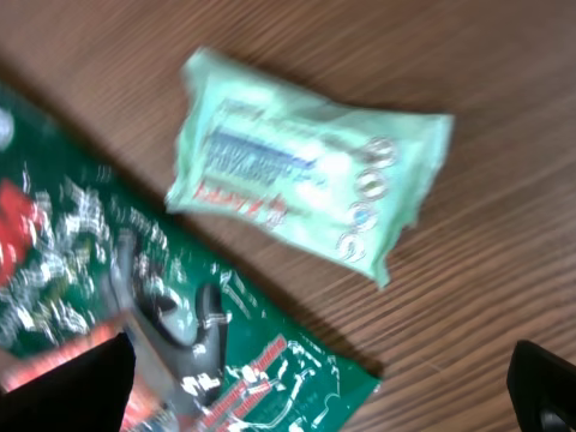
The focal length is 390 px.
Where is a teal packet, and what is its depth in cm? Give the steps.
Location: (303, 163)
Edge pixels: (178, 136), (420, 202)
Span in the image = sqrt((420 - 178)^2 + (202 - 136)^2) = 251 px
Actual span: about 11.7 cm
Depth = focal length * actual span / span in the image = 390 * 11.7 / 251 = 18.2 cm
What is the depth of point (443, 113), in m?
0.19
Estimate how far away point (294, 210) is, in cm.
18.1
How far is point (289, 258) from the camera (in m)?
0.21
